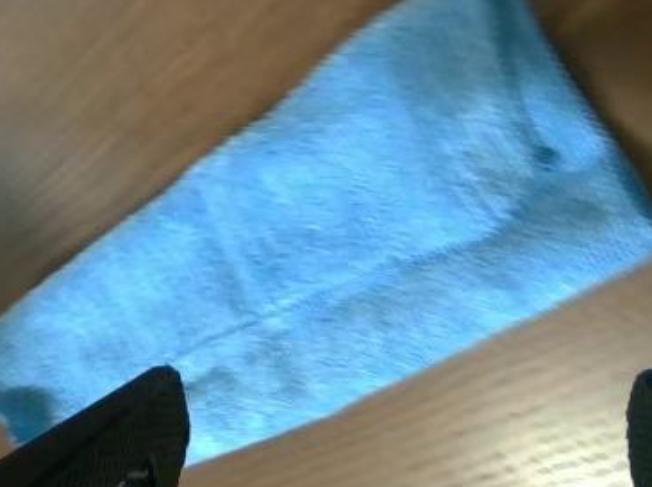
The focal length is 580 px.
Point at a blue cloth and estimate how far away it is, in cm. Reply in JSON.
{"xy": [424, 202], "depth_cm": 18.1}
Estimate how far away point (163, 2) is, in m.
0.26
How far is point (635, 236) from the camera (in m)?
0.15
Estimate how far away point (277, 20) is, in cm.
22.9
